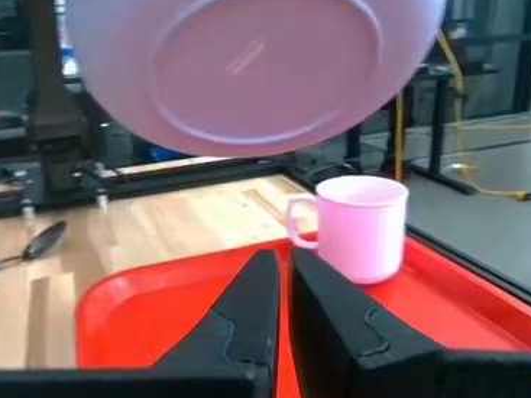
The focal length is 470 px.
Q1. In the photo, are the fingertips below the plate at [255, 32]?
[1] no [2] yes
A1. [2]

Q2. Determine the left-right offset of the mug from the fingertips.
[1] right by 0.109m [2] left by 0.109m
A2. [1]

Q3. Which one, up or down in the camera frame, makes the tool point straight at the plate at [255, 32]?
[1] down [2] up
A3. [2]

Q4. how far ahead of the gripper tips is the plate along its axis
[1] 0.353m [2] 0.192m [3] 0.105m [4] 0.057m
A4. [2]

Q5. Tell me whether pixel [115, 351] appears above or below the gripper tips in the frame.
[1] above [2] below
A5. [2]

